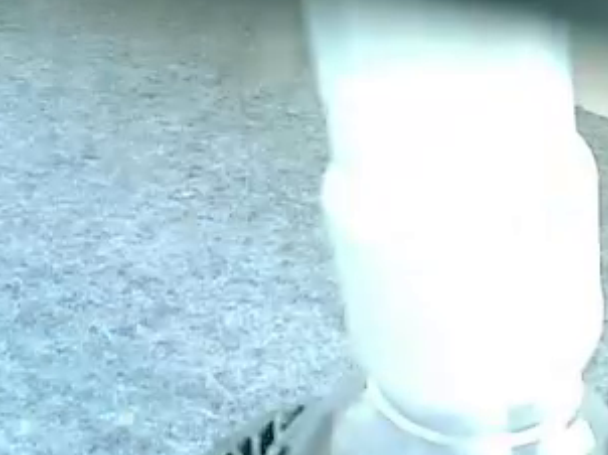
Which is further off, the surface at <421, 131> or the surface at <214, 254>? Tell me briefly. the surface at <214, 254>
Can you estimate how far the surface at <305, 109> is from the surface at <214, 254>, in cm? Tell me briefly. About 12.9 centimetres.
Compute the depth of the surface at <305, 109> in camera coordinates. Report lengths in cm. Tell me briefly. Somewhere near 47.2 centimetres.
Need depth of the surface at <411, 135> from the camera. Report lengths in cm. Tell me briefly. About 7.5 centimetres from the camera.
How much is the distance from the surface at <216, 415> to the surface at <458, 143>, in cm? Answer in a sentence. I get 24.2 centimetres.
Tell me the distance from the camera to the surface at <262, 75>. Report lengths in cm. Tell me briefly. Close to 50.1 centimetres.
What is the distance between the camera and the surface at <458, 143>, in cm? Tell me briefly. Somewhere near 7.4 centimetres.
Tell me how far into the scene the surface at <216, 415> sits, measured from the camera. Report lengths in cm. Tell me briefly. 30.2 centimetres from the camera.
